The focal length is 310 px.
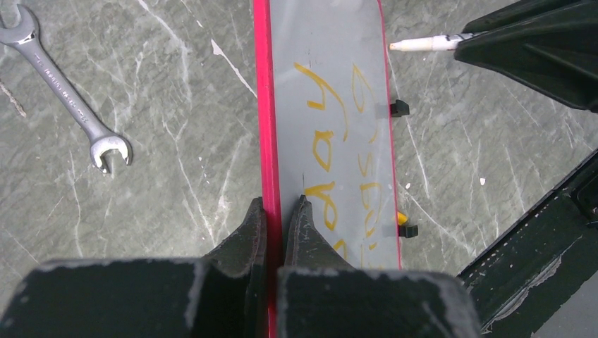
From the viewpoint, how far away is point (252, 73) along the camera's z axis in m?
0.377

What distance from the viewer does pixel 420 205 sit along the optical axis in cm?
39.5

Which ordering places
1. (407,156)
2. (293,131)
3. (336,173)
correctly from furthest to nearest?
(407,156)
(336,173)
(293,131)

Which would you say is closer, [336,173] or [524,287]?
[336,173]

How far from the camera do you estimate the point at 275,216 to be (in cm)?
11.6

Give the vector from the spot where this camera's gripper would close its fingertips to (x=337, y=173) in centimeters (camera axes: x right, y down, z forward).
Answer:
(3.2, -1.6, 4.9)

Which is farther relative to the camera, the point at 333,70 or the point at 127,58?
the point at 127,58

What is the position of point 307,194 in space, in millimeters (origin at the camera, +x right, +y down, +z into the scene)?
(5, 12, 154)

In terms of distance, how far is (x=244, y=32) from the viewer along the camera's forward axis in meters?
0.379

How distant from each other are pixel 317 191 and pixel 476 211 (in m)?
0.331

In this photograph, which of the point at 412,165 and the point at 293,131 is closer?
the point at 293,131

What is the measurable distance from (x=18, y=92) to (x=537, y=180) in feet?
2.171

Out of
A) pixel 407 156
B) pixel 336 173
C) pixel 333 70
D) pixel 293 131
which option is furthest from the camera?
pixel 407 156

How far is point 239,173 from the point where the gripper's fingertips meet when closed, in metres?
0.230

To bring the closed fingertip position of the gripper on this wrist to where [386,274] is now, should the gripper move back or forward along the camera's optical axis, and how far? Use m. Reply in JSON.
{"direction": "back", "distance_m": 0.116}

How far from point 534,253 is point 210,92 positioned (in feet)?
1.560

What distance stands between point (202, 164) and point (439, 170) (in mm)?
304

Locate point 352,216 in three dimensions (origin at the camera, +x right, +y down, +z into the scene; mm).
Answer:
(40, 33, 220)

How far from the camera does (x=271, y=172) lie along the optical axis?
128mm

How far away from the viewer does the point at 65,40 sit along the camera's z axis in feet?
1.159

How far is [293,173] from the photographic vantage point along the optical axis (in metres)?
0.143

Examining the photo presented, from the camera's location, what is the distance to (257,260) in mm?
77

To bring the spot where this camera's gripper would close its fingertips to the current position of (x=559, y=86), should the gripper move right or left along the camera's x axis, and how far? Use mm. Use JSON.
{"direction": "right", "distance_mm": 162}

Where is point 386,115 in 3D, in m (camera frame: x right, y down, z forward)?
(0.105, -0.067, 0.362)

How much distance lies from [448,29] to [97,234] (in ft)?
1.691

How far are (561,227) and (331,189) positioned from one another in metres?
0.417

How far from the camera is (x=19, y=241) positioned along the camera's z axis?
338mm
